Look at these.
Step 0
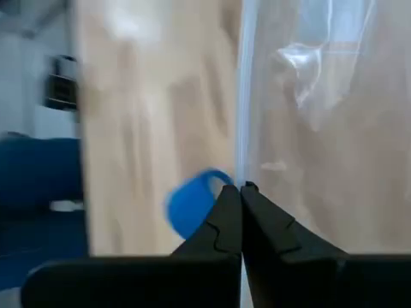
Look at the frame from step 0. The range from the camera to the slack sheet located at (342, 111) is 0.22 m.
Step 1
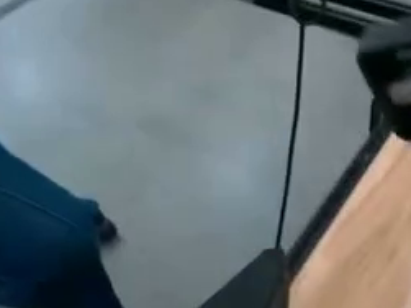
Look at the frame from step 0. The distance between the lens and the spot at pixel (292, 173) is 0.24 m.
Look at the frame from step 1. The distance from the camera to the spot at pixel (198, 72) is 1.93 m.
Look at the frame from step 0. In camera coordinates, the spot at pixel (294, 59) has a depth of 0.24 m.
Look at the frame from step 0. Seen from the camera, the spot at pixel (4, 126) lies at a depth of 2.59 m.
